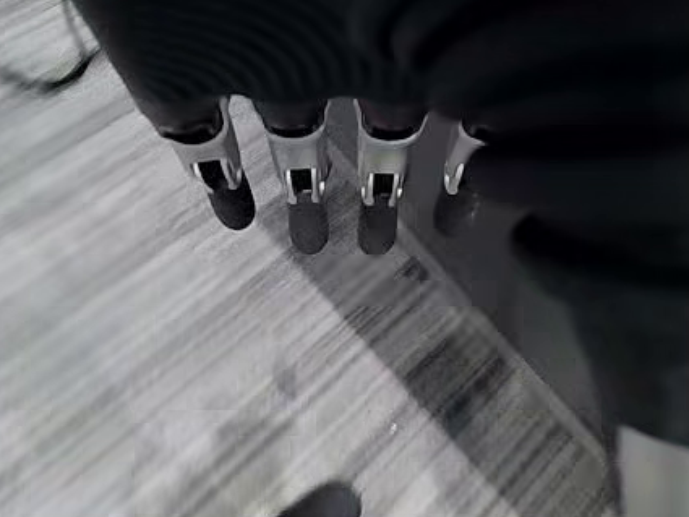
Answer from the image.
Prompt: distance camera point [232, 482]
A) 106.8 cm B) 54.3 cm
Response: B) 54.3 cm

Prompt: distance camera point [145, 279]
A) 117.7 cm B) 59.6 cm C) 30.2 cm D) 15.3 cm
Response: B) 59.6 cm

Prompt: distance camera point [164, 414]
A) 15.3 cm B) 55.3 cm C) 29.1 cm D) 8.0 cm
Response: B) 55.3 cm

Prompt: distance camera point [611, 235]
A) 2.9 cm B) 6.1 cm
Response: B) 6.1 cm

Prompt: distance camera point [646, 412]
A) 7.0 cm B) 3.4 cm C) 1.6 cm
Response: A) 7.0 cm

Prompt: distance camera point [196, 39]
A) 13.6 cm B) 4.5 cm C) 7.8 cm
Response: C) 7.8 cm

